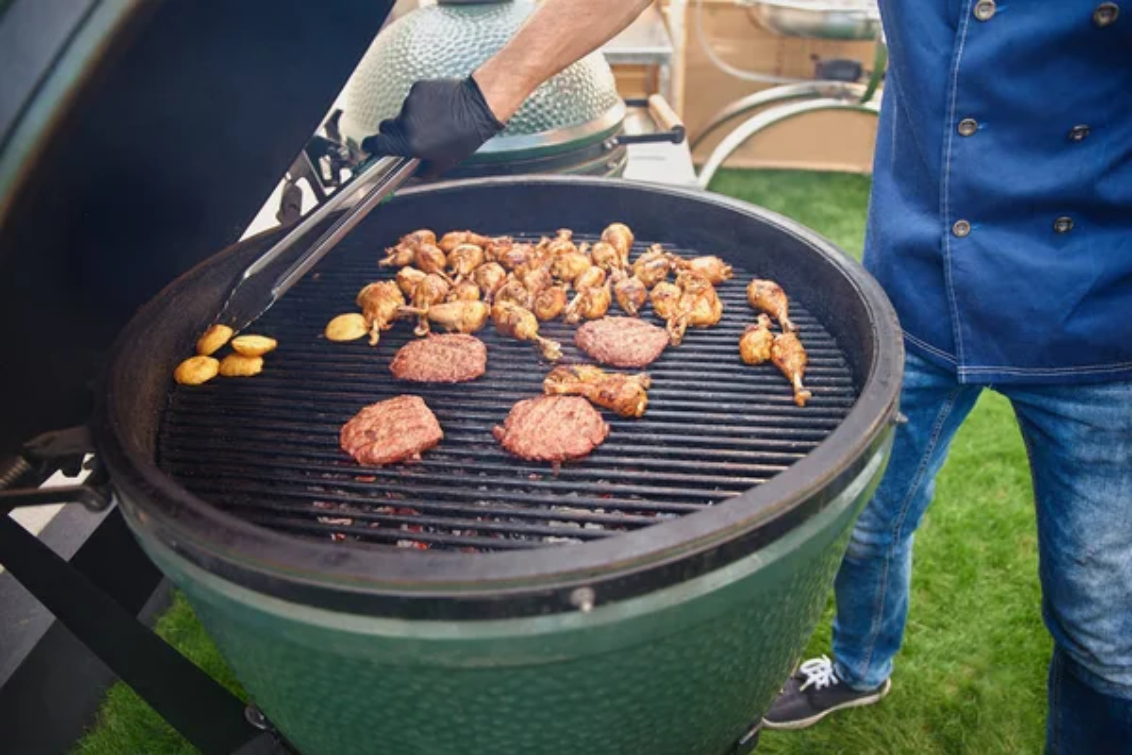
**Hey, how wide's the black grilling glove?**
Approx. 4.1 inches.

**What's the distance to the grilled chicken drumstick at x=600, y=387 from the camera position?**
Approx. 42.1 inches.

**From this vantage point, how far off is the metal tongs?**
Approx. 44.2 inches.

